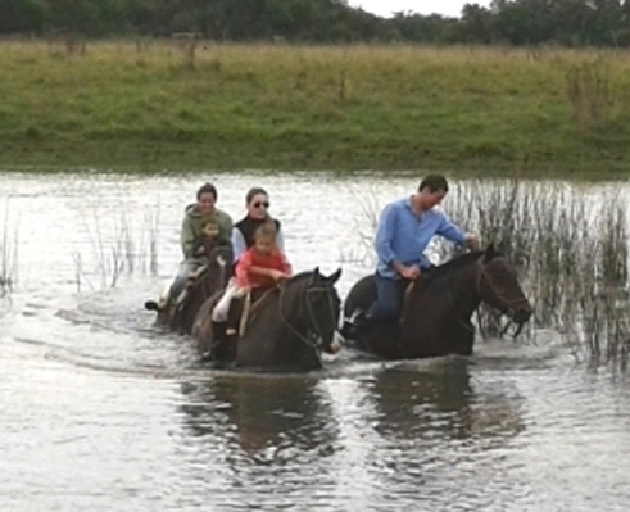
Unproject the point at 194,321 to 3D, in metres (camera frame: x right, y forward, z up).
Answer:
(-1.06, 17.89, -0.58)

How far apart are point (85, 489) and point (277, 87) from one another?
98.3ft

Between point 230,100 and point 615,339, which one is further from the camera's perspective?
point 230,100

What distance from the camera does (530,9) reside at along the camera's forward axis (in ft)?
255

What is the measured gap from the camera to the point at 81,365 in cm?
1664

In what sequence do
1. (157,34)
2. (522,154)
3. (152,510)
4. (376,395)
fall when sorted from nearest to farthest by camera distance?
(152,510)
(376,395)
(522,154)
(157,34)

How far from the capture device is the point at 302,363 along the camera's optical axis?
1581cm

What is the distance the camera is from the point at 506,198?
20.2 metres

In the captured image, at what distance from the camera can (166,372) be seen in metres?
16.2

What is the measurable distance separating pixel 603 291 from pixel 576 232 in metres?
1.70

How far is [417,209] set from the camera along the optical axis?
16.7m

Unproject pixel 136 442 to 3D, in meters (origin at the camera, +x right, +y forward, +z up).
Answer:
(-1.12, 12.77, -1.17)

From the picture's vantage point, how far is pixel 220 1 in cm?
7633

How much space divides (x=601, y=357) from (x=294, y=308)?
8.82 ft

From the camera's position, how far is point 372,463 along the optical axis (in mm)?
12061

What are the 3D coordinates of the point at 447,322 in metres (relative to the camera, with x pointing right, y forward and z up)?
(1.07, 16.43, -0.54)

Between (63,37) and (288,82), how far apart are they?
28.6 feet

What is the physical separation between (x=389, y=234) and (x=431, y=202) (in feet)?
1.42

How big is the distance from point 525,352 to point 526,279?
8.44 feet

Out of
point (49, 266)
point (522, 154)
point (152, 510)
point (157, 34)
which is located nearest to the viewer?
point (152, 510)

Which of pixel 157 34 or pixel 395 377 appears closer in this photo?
pixel 395 377

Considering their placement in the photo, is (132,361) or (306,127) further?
(306,127)

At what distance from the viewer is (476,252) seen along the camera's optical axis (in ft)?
53.0
